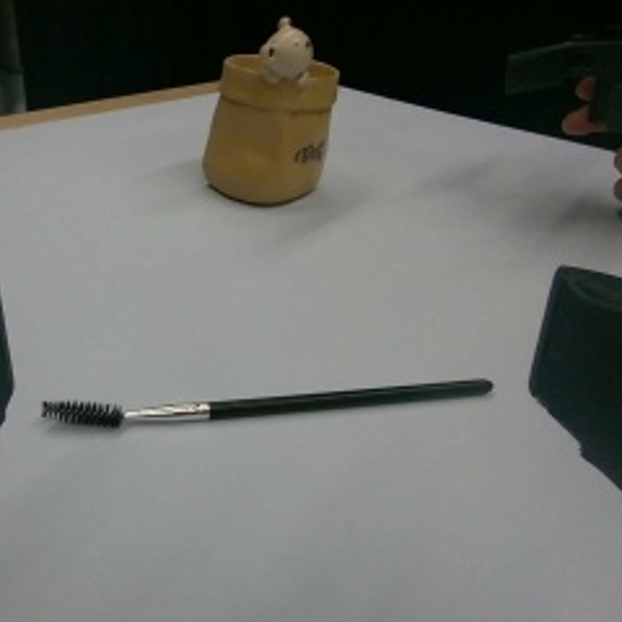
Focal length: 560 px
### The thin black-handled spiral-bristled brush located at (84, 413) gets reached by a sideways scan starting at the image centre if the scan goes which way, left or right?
left

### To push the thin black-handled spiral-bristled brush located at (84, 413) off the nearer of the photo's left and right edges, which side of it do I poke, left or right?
right

